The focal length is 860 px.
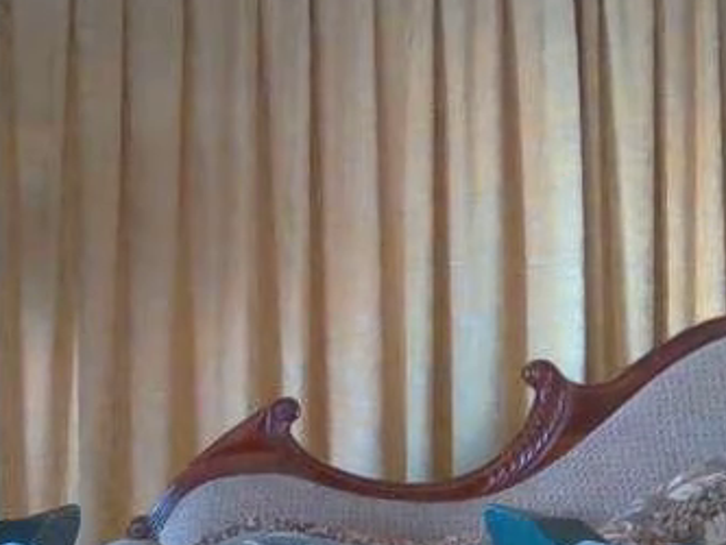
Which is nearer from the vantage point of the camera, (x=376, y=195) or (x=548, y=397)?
(x=548, y=397)

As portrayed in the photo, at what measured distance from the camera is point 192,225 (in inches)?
94.28

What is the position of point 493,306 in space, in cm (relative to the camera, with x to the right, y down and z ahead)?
(35.3, 9.6, 244.2)

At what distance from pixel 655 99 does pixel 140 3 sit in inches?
58.08

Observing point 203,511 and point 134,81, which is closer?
point 203,511

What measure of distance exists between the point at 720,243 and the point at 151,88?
165.3 centimetres

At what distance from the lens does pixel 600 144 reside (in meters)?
2.532

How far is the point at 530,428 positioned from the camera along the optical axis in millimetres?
1906

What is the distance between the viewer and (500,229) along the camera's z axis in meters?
2.460

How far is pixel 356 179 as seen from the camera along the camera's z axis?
2.439 metres

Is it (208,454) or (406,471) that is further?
(406,471)

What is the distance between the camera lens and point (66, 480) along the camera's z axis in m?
2.325

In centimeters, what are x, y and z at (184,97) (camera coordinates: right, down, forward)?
(-50.8, -49.8, 242.0)

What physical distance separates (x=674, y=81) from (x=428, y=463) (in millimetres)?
1273

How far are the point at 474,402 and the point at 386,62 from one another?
0.980 meters

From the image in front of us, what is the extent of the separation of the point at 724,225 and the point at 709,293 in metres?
0.194

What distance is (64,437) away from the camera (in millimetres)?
2328

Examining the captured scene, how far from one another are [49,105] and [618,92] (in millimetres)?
1603

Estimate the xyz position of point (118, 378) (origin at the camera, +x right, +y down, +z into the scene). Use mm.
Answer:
(-689, 298, 2350)

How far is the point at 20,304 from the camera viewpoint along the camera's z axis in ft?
7.669

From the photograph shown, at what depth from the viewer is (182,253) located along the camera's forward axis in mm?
2387
